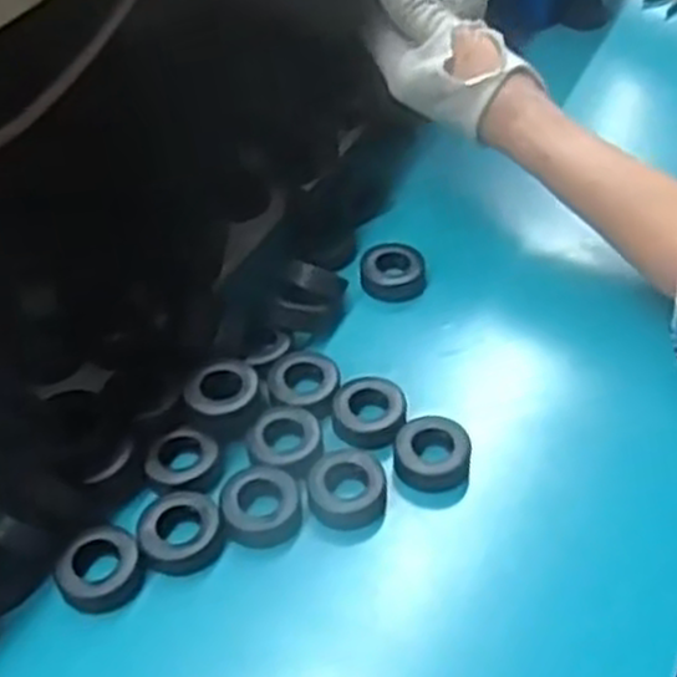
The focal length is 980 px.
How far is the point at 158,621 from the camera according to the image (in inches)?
17.94

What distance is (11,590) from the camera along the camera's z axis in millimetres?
434

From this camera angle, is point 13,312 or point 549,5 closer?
point 13,312

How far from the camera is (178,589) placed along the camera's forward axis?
0.455 metres

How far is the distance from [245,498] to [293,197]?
0.764 ft

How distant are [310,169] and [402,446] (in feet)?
0.772

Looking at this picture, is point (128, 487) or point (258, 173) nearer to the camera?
point (128, 487)

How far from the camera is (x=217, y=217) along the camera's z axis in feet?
1.919

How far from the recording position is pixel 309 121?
64.7cm

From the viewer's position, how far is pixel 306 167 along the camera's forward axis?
2.102 feet

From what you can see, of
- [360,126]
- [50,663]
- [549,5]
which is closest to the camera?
[50,663]

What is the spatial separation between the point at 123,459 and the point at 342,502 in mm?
105

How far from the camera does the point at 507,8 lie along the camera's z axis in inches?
30.65

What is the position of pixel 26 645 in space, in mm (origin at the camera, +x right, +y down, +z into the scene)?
(-136, 134, 434)

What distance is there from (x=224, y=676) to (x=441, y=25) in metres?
0.383

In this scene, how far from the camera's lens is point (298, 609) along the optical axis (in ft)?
1.608

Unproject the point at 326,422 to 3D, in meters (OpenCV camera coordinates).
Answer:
(-0.006, 0.043, 0.498)

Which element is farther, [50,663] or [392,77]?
[392,77]

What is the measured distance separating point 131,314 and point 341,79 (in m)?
0.230

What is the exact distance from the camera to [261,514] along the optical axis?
462 mm

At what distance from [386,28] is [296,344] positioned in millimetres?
212

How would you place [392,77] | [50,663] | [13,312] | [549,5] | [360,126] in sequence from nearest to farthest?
1. [50,663]
2. [13,312]
3. [392,77]
4. [360,126]
5. [549,5]

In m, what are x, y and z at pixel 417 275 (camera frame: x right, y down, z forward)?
(0.047, -0.037, 0.576)
